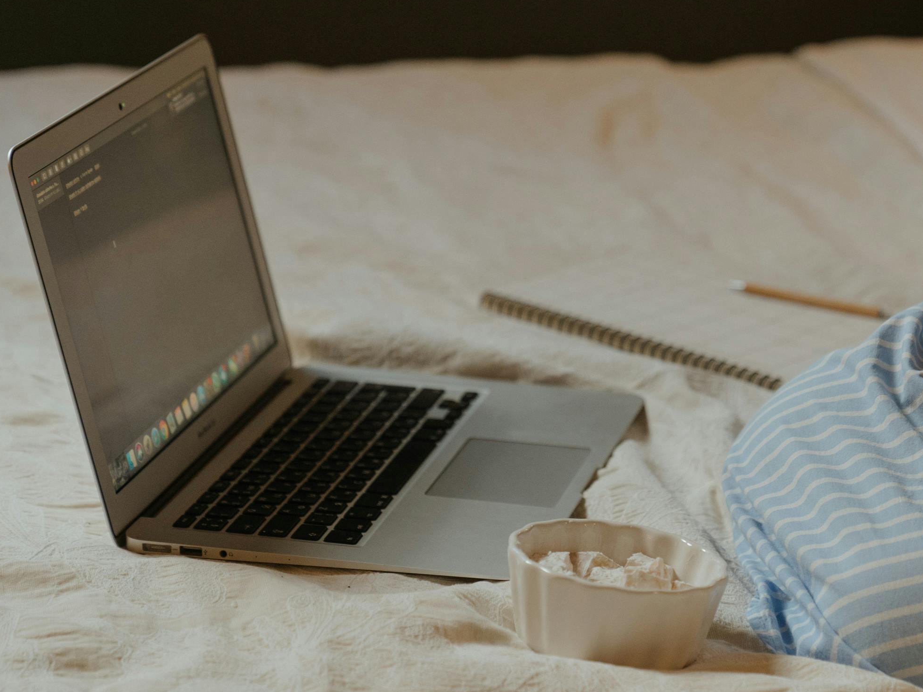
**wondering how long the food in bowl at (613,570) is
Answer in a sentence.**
End to end, the food in bowl at (613,570) spans about 0.2 feet.

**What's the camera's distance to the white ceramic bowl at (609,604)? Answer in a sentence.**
The distance from the camera to the white ceramic bowl at (609,604) is 3.3 feet.

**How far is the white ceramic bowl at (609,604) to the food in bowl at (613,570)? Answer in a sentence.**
The real-world distance between the white ceramic bowl at (609,604) and the food in bowl at (613,570) is approximately 0.1 feet.

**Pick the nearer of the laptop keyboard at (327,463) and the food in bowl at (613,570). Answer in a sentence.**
Of the laptop keyboard at (327,463) and the food in bowl at (613,570), the camera is closer to the food in bowl.

